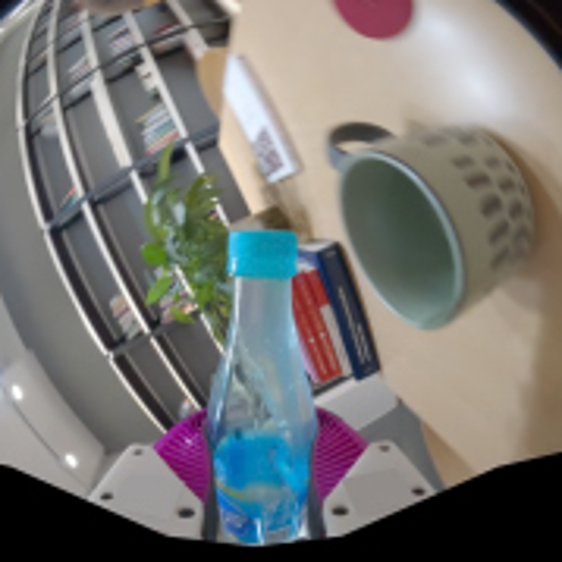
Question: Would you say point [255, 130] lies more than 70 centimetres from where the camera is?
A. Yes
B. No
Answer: B. No

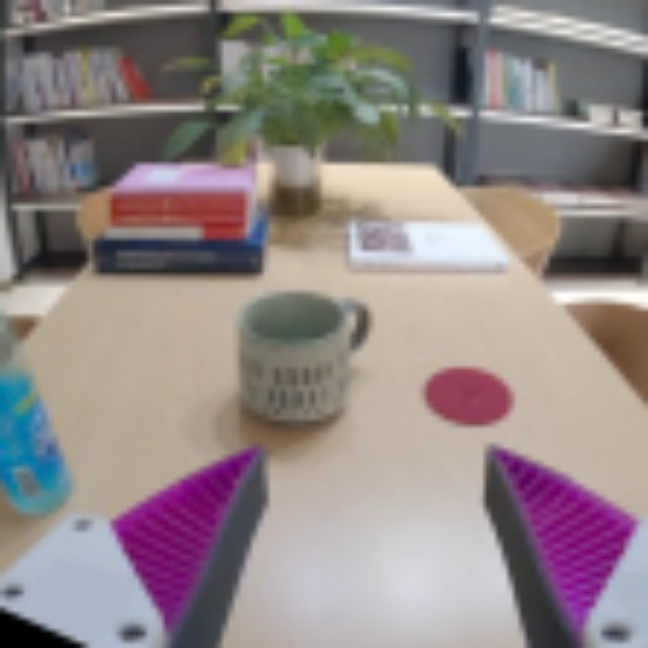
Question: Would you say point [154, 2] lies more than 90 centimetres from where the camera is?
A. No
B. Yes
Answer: B. Yes

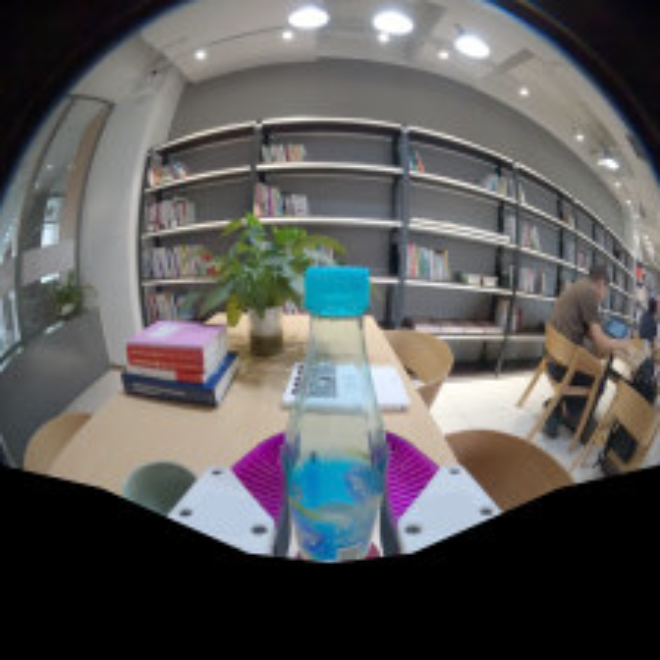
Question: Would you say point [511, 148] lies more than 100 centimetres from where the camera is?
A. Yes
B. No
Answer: A. Yes

